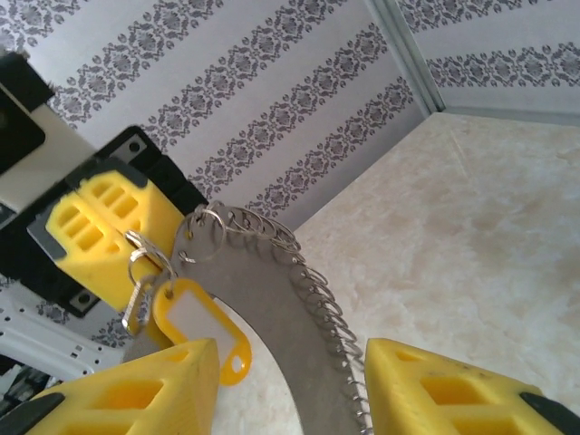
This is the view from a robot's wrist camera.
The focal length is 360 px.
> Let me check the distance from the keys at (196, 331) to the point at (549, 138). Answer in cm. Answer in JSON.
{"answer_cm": 60.7}
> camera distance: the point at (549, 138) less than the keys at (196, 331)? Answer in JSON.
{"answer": false}
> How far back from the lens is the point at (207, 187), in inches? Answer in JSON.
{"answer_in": 30.4}
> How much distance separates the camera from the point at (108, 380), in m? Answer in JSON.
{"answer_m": 0.070}
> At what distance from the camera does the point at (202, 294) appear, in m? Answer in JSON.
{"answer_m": 0.139}
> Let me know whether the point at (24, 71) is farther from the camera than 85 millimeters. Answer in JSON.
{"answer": true}
